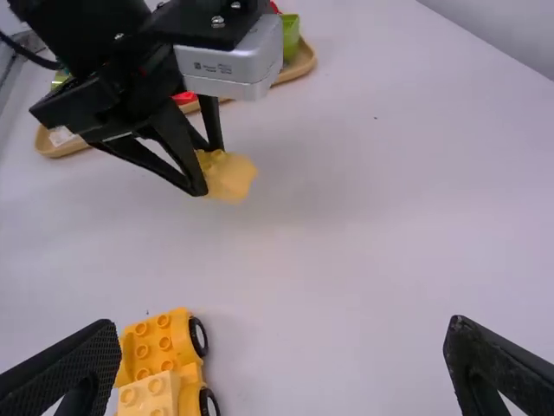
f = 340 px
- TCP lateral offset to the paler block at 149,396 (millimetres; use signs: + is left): +73
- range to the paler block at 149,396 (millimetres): 187
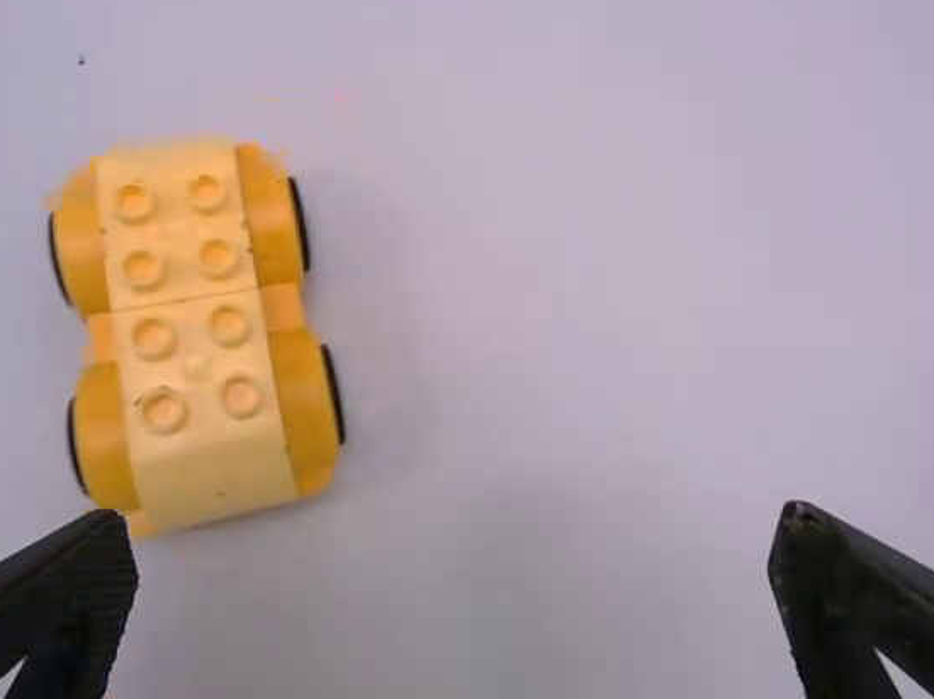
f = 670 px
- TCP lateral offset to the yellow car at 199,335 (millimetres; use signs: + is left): +54
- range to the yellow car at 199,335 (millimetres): 144
